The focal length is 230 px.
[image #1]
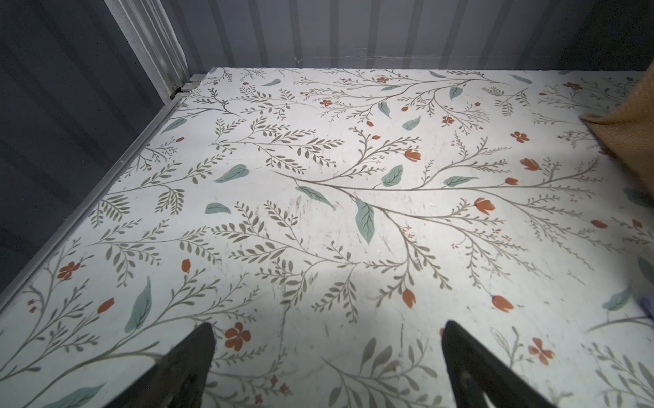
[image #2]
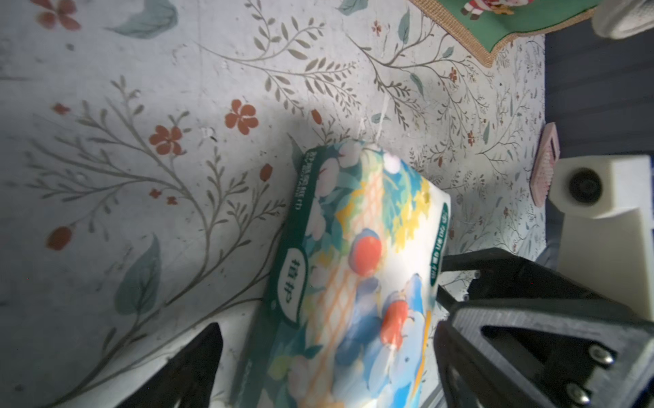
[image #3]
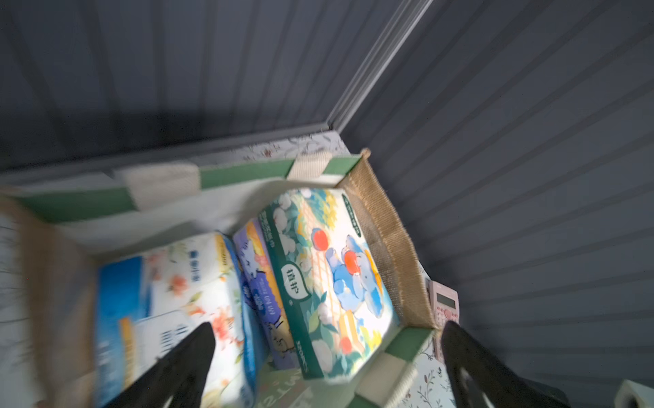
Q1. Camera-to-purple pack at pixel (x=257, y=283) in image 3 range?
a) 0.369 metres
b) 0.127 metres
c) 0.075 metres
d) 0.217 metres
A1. d)

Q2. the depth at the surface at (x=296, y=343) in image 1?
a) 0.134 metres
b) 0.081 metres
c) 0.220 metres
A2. a)

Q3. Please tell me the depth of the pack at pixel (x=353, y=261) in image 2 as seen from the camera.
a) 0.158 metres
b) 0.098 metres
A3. b)

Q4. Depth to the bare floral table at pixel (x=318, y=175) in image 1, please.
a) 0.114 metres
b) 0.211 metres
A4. b)

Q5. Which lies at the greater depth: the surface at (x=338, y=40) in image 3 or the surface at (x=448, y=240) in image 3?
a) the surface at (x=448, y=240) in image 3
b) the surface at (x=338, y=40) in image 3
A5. a)

